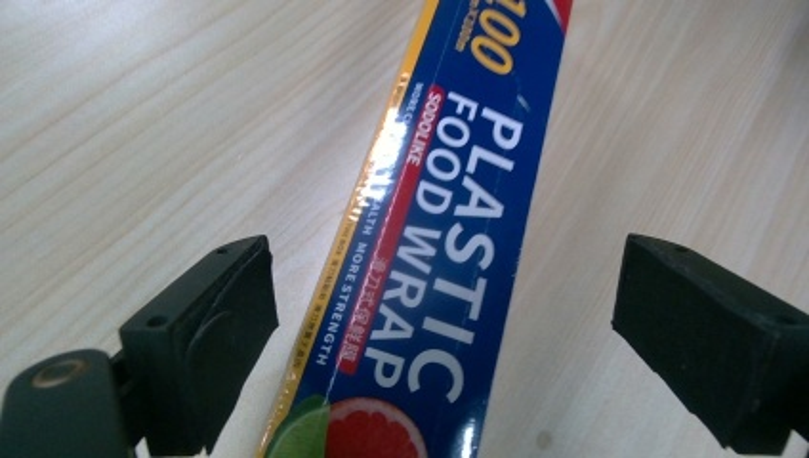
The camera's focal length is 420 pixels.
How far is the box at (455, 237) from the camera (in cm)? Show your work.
Physical size ≈ 4.9 cm
Endpoints: (346, 213), (519, 251)
Size in pixels = √((519 − 346)² + (251 − 213)²) = 177 px
Distance = focal length × physical size ÷ size in pixels = 420 × 4.9 ÷ 177 = 11.6 cm
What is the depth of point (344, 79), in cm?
18.5
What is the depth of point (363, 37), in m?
0.193
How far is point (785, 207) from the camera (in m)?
0.202
